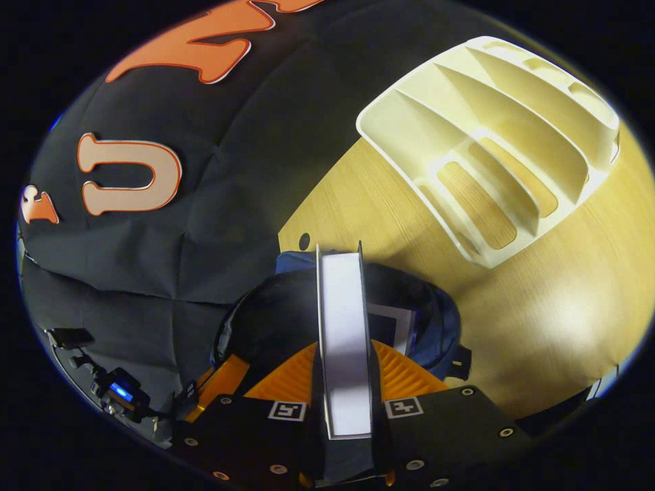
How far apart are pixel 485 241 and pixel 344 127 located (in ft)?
1.348

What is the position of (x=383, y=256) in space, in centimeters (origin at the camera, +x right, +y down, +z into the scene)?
(10.8, 2.4, 41.3)

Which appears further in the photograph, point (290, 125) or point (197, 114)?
point (290, 125)

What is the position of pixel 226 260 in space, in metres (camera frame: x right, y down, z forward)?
(-0.341, 0.056, 0.691)

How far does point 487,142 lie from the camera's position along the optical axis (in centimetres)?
25.4

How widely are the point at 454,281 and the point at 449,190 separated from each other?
0.554ft

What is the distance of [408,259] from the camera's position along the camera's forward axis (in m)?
0.369

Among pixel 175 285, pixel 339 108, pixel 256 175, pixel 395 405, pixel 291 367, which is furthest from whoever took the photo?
pixel 175 285

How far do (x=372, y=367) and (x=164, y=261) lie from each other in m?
0.705

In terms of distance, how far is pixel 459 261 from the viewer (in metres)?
0.294

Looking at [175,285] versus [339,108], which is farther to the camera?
[175,285]

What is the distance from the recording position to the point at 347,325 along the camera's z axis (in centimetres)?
12.8

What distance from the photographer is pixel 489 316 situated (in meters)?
0.240

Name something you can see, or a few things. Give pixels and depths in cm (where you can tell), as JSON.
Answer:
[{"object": "dark open bag", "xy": [273, 320]}, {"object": "cream bookshelf", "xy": [499, 150], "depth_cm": 24.0}, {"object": "white-edged book", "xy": [344, 337], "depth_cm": 12.4}]

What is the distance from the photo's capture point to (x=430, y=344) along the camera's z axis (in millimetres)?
238

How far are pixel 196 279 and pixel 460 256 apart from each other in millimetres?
744

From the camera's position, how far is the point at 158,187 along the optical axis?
385 mm

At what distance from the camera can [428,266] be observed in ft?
1.102
